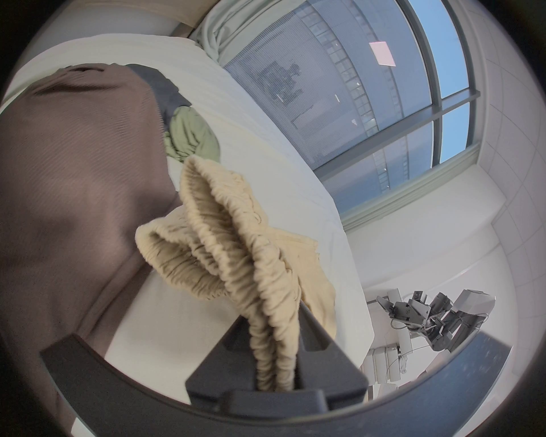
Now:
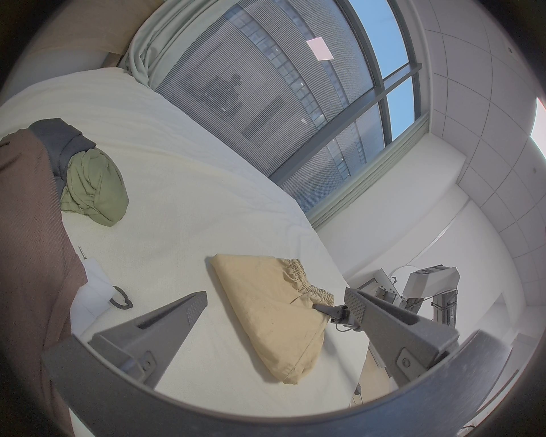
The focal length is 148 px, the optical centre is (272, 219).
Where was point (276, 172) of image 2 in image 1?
[320, 168]
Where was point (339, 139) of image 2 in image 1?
[387, 149]
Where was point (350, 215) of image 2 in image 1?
[381, 227]
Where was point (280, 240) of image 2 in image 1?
[319, 230]
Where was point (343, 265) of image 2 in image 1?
[361, 274]
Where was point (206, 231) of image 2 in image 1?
[269, 204]
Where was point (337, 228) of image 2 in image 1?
[365, 237]
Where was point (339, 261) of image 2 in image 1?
[359, 270]
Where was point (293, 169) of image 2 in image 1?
[338, 168]
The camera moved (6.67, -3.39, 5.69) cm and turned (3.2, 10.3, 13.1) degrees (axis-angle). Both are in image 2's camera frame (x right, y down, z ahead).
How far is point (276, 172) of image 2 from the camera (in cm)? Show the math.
Match in image 1: (320, 168)
Lens distortion: small
Without the rotation = (320, 168) rotated by (-3.2, -10.3, -13.1) degrees = (281, 172)
Disparity in x = 281 − 276 = 5 px, too small to triangulate
Estimated depth ≈ 150.4 cm
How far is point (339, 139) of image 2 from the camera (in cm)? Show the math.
Match in image 1: (387, 149)
Lens distortion: too large to triangulate
Estimated depth ≈ 139.2 cm
